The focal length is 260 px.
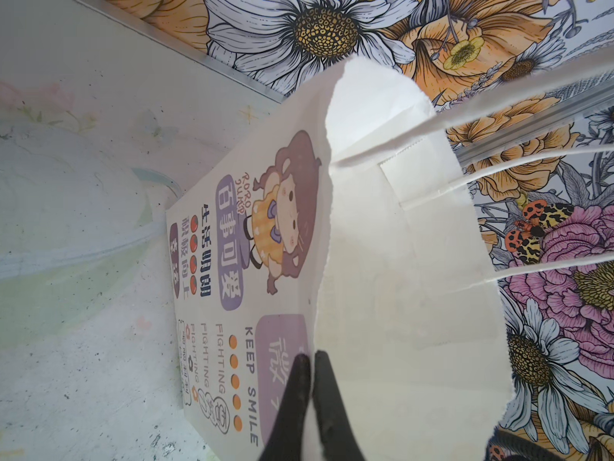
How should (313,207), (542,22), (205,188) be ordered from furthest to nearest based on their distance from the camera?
(542,22), (205,188), (313,207)

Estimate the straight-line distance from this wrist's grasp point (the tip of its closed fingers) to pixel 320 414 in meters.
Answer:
0.03

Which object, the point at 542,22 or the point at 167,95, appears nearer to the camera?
the point at 167,95

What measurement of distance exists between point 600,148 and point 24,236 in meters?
0.96

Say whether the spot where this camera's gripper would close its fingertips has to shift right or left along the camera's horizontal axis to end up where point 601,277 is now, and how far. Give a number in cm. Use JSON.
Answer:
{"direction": "right", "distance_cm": 62.2}

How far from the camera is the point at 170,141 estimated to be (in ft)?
1.11

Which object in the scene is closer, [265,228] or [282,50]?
[265,228]

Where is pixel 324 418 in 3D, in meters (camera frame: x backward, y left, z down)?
(-0.067, -0.004, 0.045)

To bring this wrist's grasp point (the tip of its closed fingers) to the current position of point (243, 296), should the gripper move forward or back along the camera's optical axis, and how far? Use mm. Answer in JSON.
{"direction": "forward", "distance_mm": 57}

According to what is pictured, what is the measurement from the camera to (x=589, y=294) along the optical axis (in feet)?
1.79

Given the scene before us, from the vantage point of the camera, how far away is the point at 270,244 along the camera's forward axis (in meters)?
0.13

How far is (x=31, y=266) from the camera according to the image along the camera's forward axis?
237 millimetres

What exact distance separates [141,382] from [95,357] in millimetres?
48

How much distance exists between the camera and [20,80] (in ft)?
0.85

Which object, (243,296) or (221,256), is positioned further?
(221,256)

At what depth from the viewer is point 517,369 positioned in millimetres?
634

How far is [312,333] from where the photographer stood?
0.10 metres

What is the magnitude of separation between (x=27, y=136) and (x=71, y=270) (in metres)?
0.13

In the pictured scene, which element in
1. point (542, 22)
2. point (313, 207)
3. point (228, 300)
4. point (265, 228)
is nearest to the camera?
point (313, 207)

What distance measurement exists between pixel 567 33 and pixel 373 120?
0.54 m

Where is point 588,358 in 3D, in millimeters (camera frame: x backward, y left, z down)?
(-543, -597, 253)

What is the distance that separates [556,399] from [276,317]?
79.7cm

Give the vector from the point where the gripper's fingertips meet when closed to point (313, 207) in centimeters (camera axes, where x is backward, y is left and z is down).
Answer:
(-0.7, -0.1, -5.7)

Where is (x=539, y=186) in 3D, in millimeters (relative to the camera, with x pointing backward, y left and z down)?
(-623, -577, -102)

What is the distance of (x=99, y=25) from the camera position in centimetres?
31.7

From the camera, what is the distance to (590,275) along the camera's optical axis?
0.55 meters

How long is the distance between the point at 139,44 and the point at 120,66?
47 millimetres
